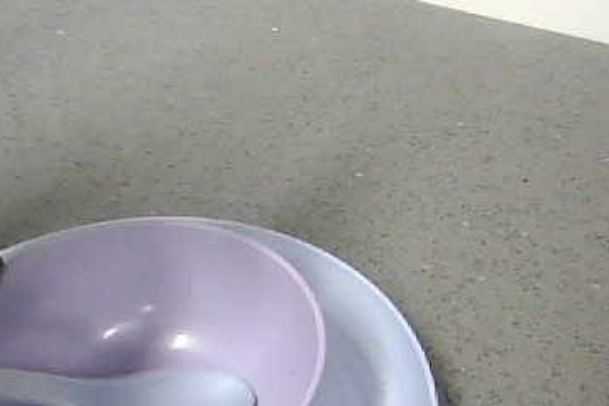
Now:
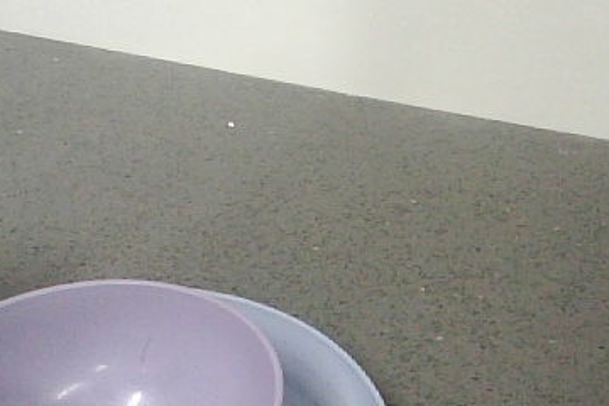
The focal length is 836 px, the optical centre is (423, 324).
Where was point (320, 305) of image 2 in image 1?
[362, 237]
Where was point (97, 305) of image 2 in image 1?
[141, 244]
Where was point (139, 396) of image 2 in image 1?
[185, 336]
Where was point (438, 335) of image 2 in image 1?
[480, 275]
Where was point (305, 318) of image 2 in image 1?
[346, 251]
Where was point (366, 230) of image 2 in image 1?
[410, 155]
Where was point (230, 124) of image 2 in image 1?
[273, 28]
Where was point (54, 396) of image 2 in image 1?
[105, 333]
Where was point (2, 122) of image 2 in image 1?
[41, 20]
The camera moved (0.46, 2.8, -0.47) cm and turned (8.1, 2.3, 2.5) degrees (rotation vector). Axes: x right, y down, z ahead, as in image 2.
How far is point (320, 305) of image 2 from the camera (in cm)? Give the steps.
In image 1: (362, 237)
Lens distortion: small
Corrected for the turn = (362, 237) rotated by (-8.1, -2.3, -2.5) degrees = (327, 359)
Disparity in y = 359 - 305 = 54 px
Pixels from centre = 359 - 324 = 35 px
Depth = (focal length × move down - pixels from centre × move ahead) / disparity = (836 × 2.8 - 35 × (-0.47)) / 54 = (2340.8 - (-16.45)) / 54 = 2357.25 / 54 = 43.7 cm
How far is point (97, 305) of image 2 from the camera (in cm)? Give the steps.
In image 1: (141, 244)
Lens distortion: small
Corrected for the turn = (141, 244) rotated by (-8.1, -2.3, -2.5) degrees = (103, 375)
Disparity in y = 375 - 305 = 70 px
Pixels from centre = 375 - 324 = 51 px
Depth = (focal length × move down - pixels from centre × move ahead) / disparity = (836 × 2.8 - 51 × (-0.47)) / 70 = (2340.8 - (-23.97)) / 70 = 2364.77 / 70 = 33.8 cm
